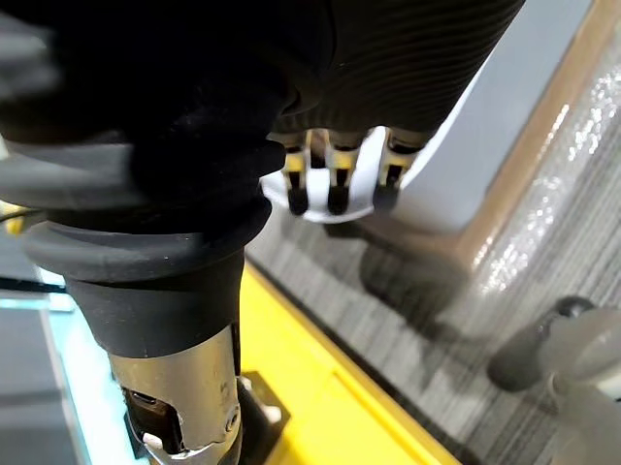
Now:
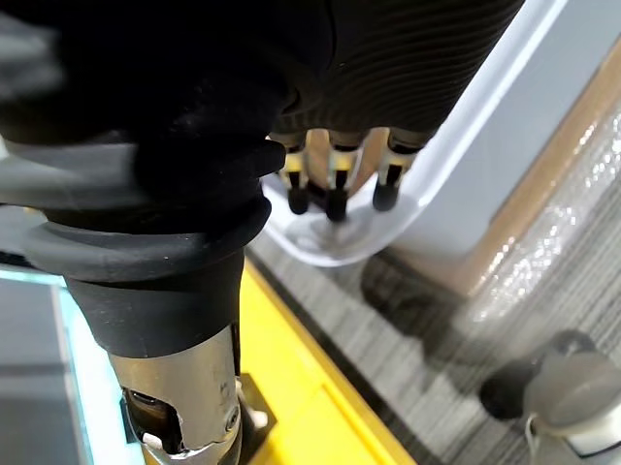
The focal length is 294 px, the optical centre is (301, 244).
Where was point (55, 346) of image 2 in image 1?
[50, 372]
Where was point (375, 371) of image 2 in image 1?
[384, 359]
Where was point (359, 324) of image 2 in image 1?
[362, 314]
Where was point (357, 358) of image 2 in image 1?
[364, 348]
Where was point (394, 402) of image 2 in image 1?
[405, 387]
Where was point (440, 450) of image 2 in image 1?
[455, 430]
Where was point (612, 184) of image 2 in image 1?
[596, 151]
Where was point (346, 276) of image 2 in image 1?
[345, 268]
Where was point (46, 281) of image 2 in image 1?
[35, 306]
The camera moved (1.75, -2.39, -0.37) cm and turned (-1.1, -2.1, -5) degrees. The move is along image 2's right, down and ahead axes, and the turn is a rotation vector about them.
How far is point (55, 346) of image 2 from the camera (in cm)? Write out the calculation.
In image 1: (50, 372)
Lens distortion: small
Corrected for the turn = (50, 372) rotated by (1.1, 2.1, 5) degrees = (60, 341)
Shift in x = 60 - 55 = 5 px, too small to triangulate
Depth by eye ~ 102.0 cm
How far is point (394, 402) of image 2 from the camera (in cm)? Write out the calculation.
In image 1: (405, 387)
Lens distortion: small
Corrected for the turn = (405, 387) rotated by (1.1, 2.1, 5) degrees = (403, 391)
Shift in y = 391 - 402 = -11 px
Pixels from centre = 391 - 244 = 147 px
Depth = (focal length * move down - pixels from centre * move ahead) / shift = (294 * (-2.39) - 147 * (-0.37)) / (-11) = (-702.66 - (-54.39)) / (-11) = -648.27 / (-11) = 58.9 cm
